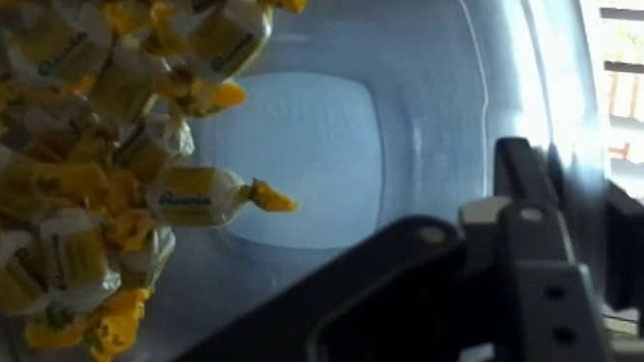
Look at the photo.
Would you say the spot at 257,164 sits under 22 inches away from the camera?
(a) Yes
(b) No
a
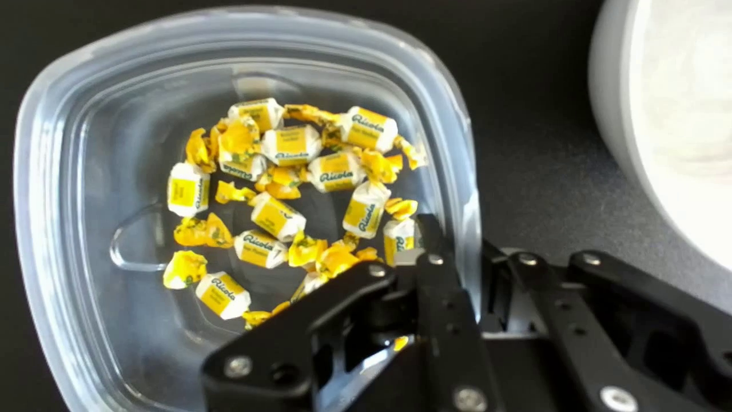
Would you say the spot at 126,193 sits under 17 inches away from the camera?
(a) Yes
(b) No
a
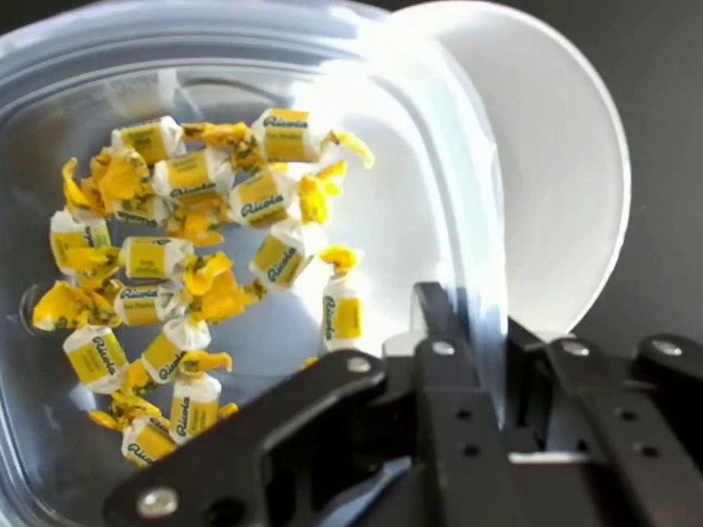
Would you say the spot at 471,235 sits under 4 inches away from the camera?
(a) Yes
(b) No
b
